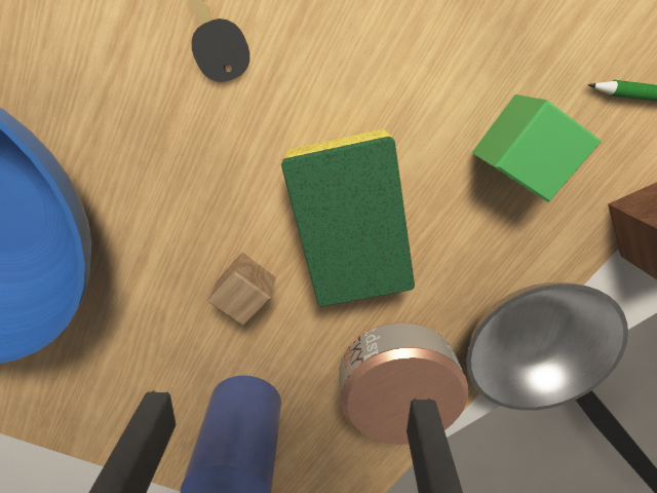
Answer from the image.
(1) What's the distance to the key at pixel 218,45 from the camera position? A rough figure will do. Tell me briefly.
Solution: Maybe 0.20 m.
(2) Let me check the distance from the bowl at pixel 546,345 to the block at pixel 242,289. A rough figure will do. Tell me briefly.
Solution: It comes to 0.22 m.
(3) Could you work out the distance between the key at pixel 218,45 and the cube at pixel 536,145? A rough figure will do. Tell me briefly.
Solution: ~0.16 m
